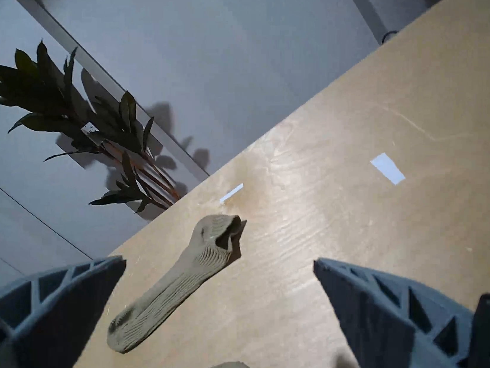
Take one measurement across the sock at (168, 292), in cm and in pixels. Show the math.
Physical size ≈ 21.1 cm
Opposite edges: (118, 351), (236, 216)
Size in pixels = √((236 − 118)² + (351 − 216)²) = 179 px
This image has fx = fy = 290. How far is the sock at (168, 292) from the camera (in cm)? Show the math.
Distance = focal length × physical size ÷ size in pixels = 290 × 21.1 ÷ 179 = 34.2 cm
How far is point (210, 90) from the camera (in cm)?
174.9
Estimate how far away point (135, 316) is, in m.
0.34
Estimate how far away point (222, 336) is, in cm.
23.7
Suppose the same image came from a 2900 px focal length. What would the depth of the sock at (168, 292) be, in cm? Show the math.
Distance = focal length × physical size ÷ size in pixels = 2900 × 21.1 ÷ 179 = 341.8 cm
